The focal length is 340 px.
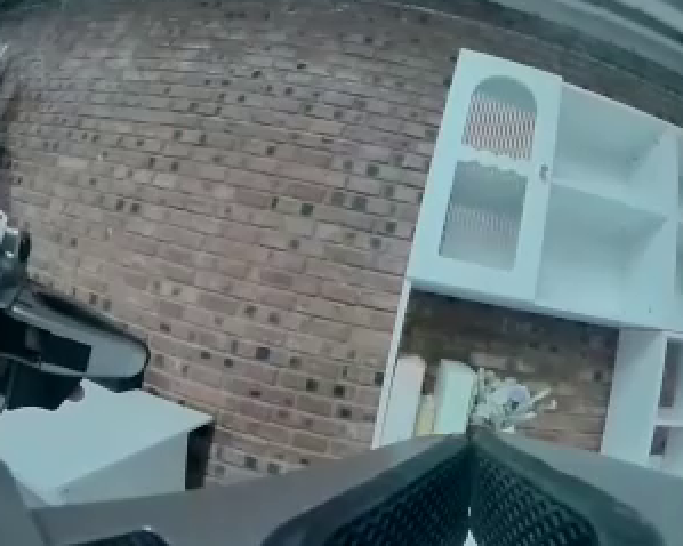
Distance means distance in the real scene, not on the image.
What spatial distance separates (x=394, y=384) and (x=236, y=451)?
2.210ft

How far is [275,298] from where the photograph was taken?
1.138m

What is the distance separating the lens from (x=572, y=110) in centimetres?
80.6

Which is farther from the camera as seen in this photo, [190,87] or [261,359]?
[190,87]

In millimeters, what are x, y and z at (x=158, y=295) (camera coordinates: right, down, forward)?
(-627, 78, 1219)

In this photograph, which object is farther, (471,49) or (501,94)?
(471,49)

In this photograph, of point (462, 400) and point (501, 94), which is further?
point (501, 94)

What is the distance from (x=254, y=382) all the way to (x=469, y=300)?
28.33 inches

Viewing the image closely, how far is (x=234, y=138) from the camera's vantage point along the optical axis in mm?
1245

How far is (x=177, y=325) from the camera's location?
119.2 centimetres

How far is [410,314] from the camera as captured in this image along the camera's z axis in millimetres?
1052

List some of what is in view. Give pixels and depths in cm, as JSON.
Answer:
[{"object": "cabinet door", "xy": [492, 174], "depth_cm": 75.3}]

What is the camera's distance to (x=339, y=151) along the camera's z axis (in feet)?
3.819

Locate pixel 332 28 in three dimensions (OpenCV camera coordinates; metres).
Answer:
(-0.098, -0.960, 1.252)

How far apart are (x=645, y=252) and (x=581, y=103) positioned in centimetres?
49.5

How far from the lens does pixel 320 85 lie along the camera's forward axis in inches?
47.87

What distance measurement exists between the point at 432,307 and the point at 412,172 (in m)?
0.451

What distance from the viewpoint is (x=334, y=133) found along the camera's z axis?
1.178 metres
